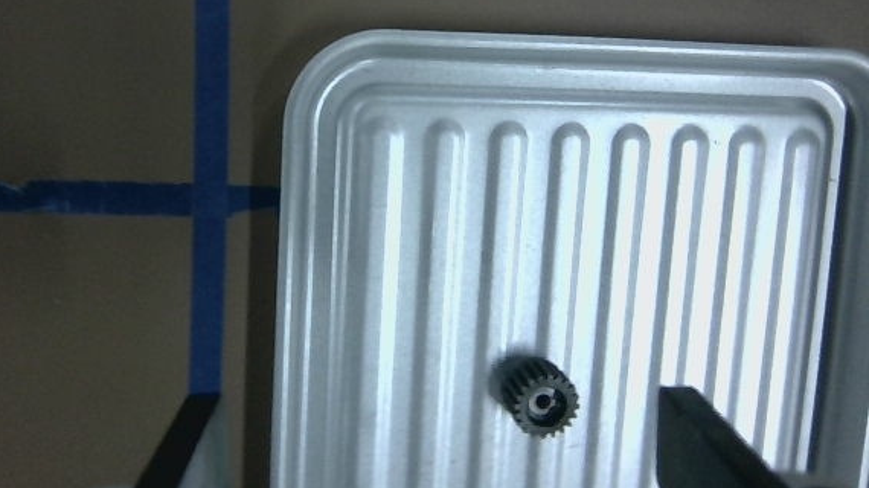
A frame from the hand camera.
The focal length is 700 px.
> Which is closer to the hand's fingertips, the ribbed metal tray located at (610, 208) or the small black toothed bearing gear? Answer in a sentence.
The small black toothed bearing gear is nearer.
